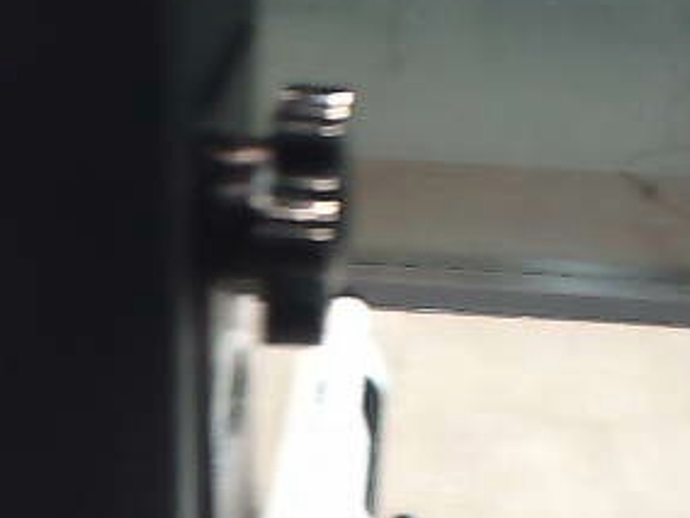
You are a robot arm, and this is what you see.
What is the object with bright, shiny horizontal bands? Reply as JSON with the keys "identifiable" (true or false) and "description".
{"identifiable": false, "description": "a blurry black part with glossy ridges"}
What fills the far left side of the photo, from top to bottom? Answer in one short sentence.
It is a large, nearly black shape that is too dark and blurred to identify.
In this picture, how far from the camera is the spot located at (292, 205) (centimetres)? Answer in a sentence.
The depth of the spot located at (292, 205) is 8.7 cm.
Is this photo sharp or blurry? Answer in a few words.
Blurry
